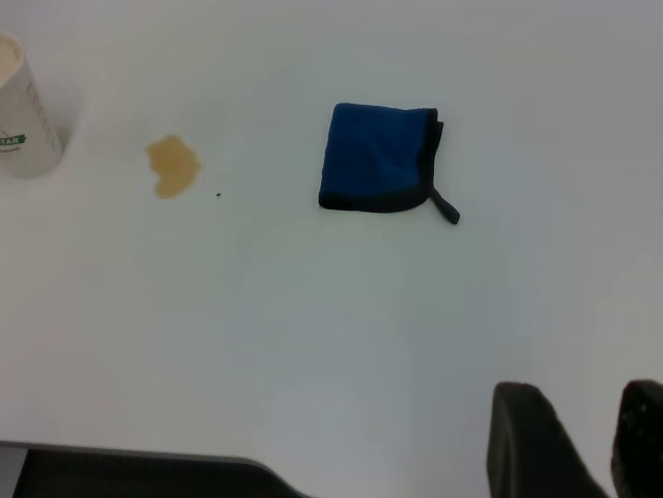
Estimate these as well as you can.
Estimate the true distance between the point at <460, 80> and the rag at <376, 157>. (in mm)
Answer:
146 millimeters
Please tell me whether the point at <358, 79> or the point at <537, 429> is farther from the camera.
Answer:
the point at <358, 79>
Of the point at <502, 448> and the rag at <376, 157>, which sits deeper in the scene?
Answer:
the rag at <376, 157>
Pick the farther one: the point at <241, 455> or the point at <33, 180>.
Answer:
the point at <33, 180>
